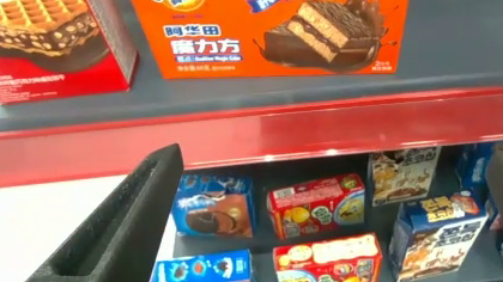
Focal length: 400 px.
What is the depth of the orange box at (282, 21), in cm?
25.5
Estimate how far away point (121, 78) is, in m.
0.27
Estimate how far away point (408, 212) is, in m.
0.51
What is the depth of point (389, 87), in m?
0.27
